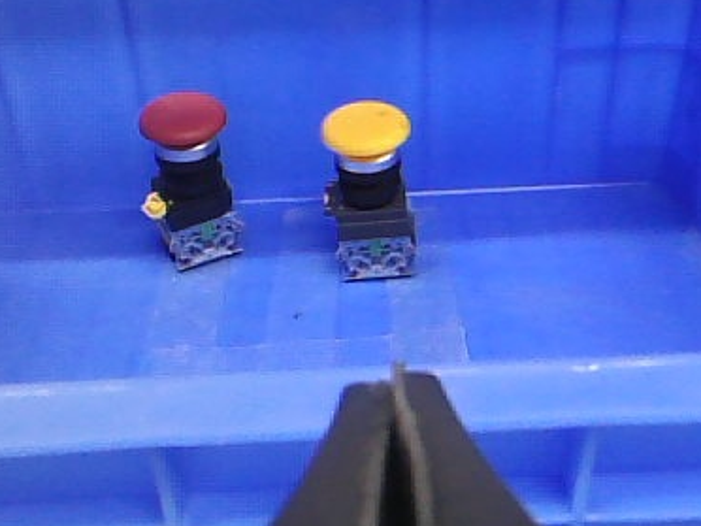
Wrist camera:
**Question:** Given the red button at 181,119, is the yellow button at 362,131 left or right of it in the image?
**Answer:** right

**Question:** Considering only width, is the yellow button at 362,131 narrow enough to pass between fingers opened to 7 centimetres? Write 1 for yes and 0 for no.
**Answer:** 1

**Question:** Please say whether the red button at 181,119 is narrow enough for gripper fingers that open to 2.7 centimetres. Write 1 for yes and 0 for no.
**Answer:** 0

